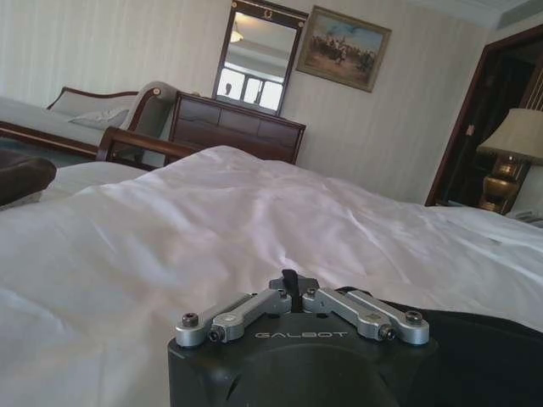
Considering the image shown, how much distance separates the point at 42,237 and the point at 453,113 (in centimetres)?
384.4

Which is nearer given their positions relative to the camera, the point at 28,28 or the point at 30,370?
the point at 30,370

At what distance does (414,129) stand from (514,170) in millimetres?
1294

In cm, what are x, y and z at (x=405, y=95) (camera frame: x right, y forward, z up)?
(132.0, 332.5, 113.6)

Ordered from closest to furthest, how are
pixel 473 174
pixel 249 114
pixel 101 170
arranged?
pixel 101 170
pixel 249 114
pixel 473 174

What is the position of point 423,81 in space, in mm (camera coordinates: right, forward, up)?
(1498, 3300, 1264)

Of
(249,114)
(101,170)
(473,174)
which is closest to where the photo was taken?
(101,170)

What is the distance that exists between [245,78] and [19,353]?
333.8 cm

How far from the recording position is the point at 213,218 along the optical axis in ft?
1.52

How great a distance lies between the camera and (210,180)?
28.70 inches

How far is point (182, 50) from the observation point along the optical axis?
10.403 feet

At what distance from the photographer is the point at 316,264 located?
0.42 m

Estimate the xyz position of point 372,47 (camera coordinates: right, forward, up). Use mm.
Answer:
(955, 3204, 1562)

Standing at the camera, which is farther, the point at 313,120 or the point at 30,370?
the point at 313,120

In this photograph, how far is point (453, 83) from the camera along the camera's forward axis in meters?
3.31

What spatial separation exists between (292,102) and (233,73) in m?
0.63

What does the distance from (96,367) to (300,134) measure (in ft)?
9.44

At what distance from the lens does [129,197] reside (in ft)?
1.41

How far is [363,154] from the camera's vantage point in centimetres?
344.7

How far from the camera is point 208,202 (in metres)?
0.52

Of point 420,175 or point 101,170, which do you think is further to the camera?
point 420,175

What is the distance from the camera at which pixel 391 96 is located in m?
3.32

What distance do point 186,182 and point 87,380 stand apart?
1.618ft
